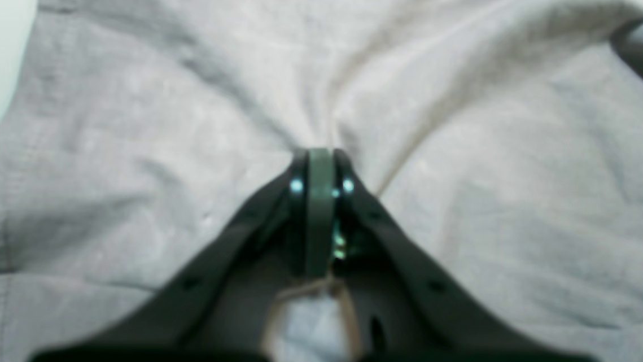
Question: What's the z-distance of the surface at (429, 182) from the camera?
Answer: 0.130 meters

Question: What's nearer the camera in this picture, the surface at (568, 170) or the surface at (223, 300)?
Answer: the surface at (223, 300)

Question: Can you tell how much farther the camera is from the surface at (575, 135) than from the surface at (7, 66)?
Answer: 0.022 meters

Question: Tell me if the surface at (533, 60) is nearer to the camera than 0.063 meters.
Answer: no

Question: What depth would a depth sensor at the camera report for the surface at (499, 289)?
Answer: 0.125 meters

